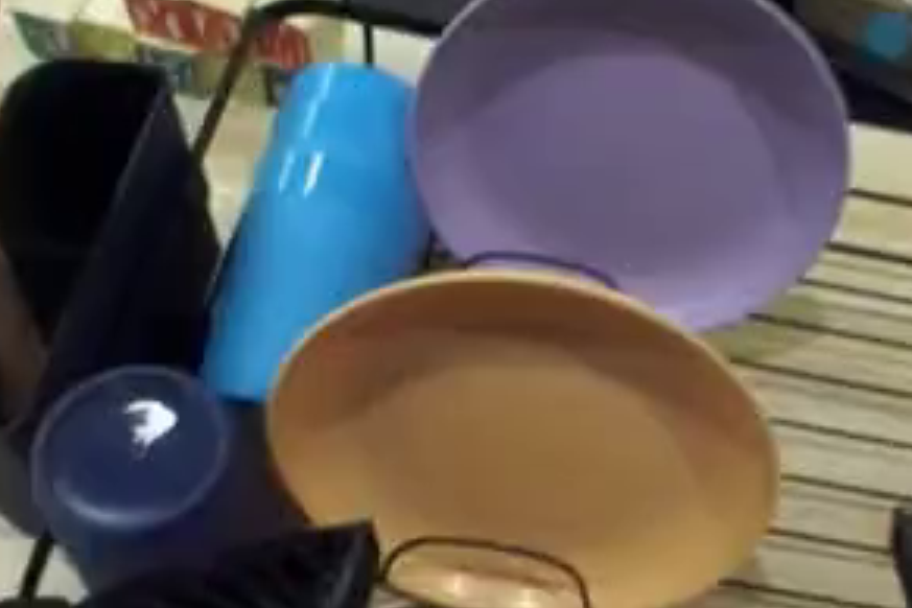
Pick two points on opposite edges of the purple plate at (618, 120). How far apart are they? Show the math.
True size ≈ 17.1 cm
Edge pixels: (429, 65), (845, 192)
Size in the image = √((845 − 429)² + (192 − 65)²) = 435 px
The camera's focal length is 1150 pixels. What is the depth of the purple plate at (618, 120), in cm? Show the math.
Depth = focal length × true size / size in the image = 1150 × 17.1 / 435 = 45.2 cm
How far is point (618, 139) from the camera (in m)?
0.471
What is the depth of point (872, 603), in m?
0.493
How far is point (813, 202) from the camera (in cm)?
47.2
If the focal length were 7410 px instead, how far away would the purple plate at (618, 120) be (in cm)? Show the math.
Depth = focal length × true size / size in the image = 7410 × 17.1 / 435 = 291.3 cm
